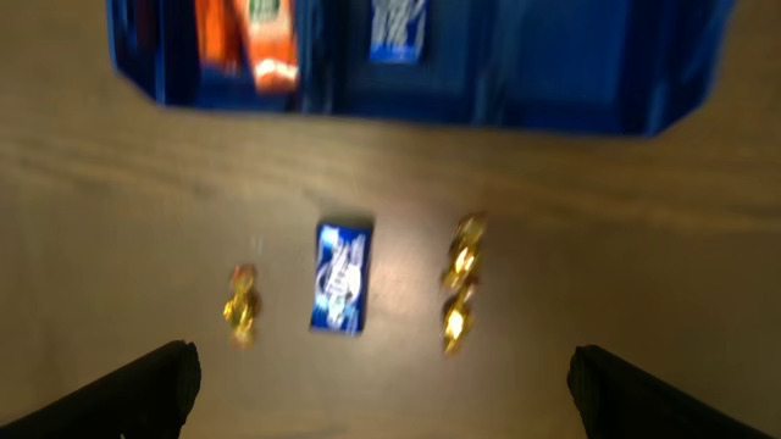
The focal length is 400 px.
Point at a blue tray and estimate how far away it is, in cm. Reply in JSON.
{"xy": [550, 116], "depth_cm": 26.0}
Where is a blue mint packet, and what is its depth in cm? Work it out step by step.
Position in the image: (397, 29)
Edges: (372, 30), (424, 32)
Apparent size = √((424 - 372)² + (32 - 30)²) = 52 px
True size ≈ 3.3 cm
Distance from the camera = focal length × true size / apparent size = 400 × 3.3 / 52 = 25.4 cm
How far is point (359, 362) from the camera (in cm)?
31.0
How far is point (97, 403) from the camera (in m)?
0.066
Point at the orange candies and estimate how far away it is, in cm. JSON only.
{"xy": [250, 35], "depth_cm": 24.0}
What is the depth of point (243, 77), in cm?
25.9
